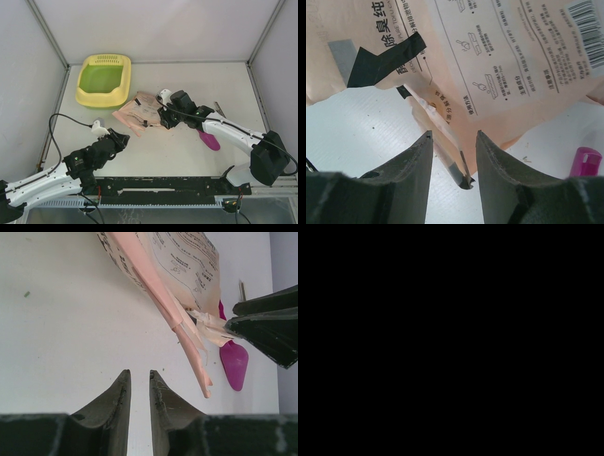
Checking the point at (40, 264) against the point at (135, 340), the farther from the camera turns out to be the point at (135, 340).
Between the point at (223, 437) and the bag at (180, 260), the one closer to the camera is the point at (223, 437).
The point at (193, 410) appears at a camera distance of 8 cm.
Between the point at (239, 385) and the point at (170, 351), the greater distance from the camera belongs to the point at (239, 385).
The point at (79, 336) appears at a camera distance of 27 cm.
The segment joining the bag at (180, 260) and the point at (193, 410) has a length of 25 cm.
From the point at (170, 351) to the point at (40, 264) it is 23 cm.
